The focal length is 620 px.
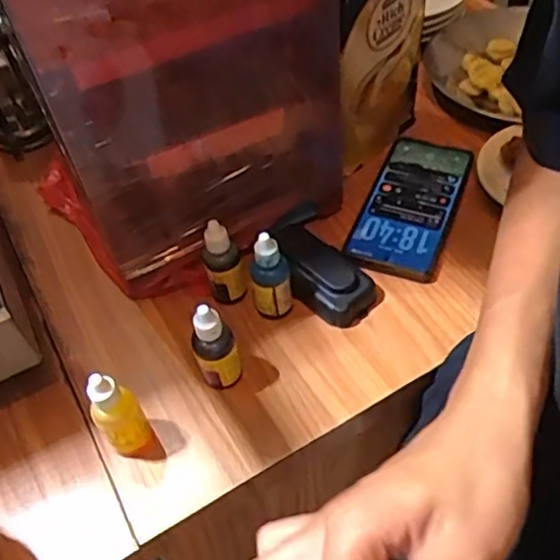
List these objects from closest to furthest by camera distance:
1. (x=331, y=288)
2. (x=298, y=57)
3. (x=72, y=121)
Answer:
(x=72, y=121)
(x=298, y=57)
(x=331, y=288)

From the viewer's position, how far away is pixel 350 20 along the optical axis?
18.97 inches

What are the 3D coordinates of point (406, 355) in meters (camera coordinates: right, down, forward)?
(0.095, 0.057, 0.473)

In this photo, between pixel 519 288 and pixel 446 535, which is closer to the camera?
pixel 446 535

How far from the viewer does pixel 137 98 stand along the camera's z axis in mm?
403

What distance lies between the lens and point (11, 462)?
0.457m

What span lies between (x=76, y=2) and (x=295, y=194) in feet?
0.809

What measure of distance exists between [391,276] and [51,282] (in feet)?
0.982

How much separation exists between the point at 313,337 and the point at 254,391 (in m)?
0.066

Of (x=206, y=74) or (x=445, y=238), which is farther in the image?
(x=445, y=238)

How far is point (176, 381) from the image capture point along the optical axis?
18.71 inches

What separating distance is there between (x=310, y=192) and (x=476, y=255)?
0.150m

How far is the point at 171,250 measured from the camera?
505 mm

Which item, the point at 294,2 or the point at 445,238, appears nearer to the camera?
the point at 294,2

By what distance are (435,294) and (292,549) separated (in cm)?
28.0

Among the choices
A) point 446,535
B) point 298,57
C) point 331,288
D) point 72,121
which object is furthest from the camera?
point 331,288

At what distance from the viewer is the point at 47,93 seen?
0.373 meters

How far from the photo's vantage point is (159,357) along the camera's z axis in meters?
0.500

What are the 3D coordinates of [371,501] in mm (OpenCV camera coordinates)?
(38, 92, 259)

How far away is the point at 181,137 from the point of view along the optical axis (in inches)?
17.47

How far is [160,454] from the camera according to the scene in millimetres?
436

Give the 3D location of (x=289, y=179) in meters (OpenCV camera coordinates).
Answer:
(0.008, -0.084, 0.519)

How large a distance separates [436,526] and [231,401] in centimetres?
23.4
